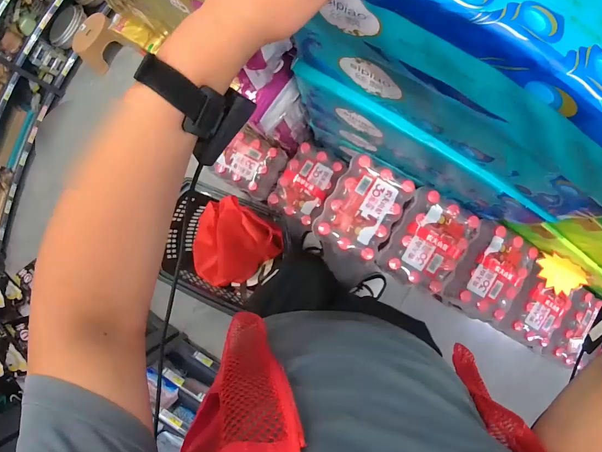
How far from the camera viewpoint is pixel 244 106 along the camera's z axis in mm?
286

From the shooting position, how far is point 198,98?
21.9cm

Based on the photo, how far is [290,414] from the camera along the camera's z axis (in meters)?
0.24

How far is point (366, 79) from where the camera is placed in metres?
0.43

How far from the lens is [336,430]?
0.22 meters

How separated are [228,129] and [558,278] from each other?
879 millimetres

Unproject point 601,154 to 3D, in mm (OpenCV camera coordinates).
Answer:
(275, -63, 214)

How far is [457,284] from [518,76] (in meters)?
0.74

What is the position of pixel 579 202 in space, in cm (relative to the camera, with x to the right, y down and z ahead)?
(37.2, -2.5, 33.9)

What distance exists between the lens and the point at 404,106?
1.444 ft

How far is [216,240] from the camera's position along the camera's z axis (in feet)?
3.52

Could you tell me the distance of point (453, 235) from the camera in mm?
762

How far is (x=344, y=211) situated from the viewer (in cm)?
78.1

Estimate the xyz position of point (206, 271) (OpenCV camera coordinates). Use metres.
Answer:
(-0.351, 0.170, 1.208)
